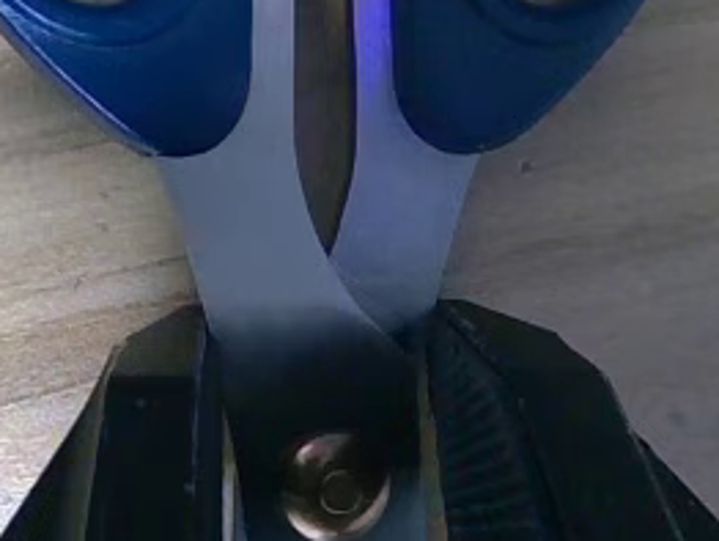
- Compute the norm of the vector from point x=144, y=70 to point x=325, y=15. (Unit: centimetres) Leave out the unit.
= 1.8
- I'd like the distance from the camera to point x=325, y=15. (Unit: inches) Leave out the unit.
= 3.8
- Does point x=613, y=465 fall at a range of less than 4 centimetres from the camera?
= No.
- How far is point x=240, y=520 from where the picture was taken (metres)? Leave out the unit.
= 0.094
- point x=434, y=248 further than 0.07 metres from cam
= Yes.
